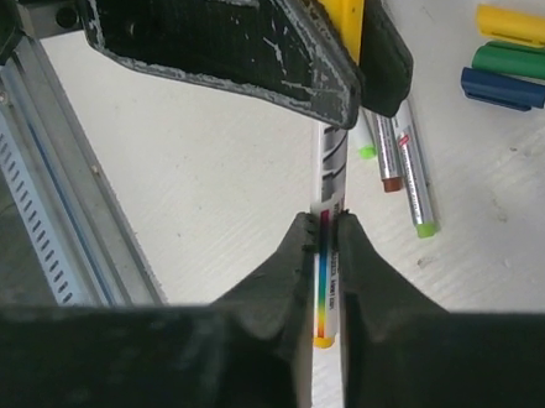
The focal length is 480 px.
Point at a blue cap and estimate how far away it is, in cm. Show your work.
Position in the image: (486, 87)
Opposite edges: (461, 81), (544, 100)
Size in pixels = sqrt((544 - 461)**2 + (100 - 81)**2) = 85 px
Actual size ~ 4.0 cm
Depth = focal length * actual size / size in pixels = 480 * 4.0 / 85 = 22.6 cm
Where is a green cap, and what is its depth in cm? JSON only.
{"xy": [499, 58], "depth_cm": 23.1}
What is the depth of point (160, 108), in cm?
35.4
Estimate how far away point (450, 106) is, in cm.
25.2
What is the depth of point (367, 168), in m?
0.28
